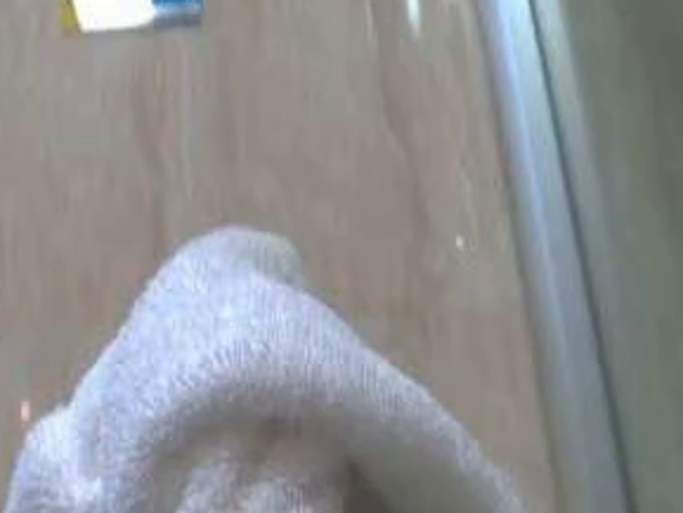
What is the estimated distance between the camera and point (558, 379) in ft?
1.946

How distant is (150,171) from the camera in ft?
2.051

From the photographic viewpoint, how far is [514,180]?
657 millimetres

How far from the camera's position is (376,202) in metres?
0.640

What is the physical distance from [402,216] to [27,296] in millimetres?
306

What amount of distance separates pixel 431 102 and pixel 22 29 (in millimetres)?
364

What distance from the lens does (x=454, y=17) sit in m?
0.712

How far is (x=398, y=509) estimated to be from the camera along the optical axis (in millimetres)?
183

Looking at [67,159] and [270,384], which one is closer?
[270,384]

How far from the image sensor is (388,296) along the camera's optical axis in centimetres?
61.3

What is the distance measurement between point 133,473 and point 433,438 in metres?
0.071

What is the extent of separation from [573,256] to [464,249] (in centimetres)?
7.8

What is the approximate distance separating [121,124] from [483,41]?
1.041ft

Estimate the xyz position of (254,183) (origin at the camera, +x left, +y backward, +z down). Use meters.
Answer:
(0.073, -0.632, -0.045)

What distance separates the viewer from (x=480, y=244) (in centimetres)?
63.6

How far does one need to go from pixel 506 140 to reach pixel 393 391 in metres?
0.509

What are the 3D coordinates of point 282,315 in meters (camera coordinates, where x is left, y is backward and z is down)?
(0.014, -0.183, 0.011)

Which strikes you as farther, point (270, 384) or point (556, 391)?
point (556, 391)

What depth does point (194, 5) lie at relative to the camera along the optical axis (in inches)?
27.01

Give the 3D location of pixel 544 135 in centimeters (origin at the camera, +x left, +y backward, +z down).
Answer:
(-15.7, -65.4, -7.0)

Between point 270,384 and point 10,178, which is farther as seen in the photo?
point 10,178
